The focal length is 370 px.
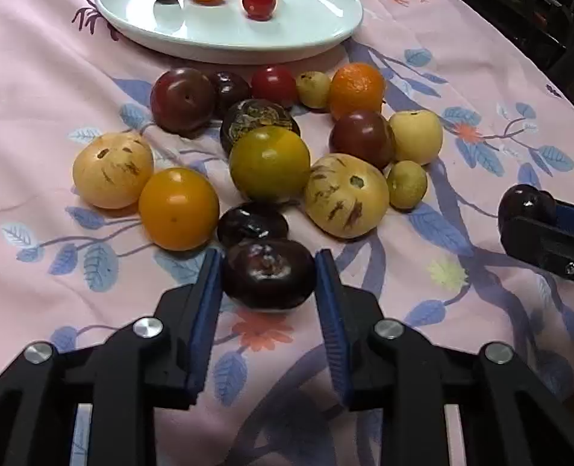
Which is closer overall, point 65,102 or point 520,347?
point 520,347

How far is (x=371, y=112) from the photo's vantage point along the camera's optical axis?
0.21 m

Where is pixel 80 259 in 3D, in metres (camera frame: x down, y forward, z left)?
(0.017, 0.161, 0.099)

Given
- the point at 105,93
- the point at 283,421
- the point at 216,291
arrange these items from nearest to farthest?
1. the point at 216,291
2. the point at 283,421
3. the point at 105,93

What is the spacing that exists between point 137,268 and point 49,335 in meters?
0.05

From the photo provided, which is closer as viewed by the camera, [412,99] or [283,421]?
[283,421]

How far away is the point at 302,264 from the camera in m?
0.12

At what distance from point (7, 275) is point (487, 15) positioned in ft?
4.20

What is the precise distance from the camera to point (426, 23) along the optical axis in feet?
1.20

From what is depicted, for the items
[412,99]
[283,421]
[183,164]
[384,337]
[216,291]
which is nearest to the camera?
[384,337]

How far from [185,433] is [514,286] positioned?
172 mm

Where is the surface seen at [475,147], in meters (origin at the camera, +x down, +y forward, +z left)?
(-0.061, 0.261, -0.150)

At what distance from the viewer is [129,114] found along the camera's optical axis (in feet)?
0.69

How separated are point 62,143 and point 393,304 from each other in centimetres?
21.0

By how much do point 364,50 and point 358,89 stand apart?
0.392ft

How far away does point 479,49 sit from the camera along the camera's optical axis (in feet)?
1.15

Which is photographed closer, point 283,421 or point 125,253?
point 283,421

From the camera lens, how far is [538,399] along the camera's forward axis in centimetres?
5.6

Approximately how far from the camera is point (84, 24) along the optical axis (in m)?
0.26

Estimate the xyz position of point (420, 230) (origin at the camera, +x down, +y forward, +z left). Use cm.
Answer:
(0.1, 21.1, -7.9)

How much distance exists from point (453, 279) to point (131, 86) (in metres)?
0.24

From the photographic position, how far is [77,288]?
15.3 cm

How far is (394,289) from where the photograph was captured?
0.18 metres
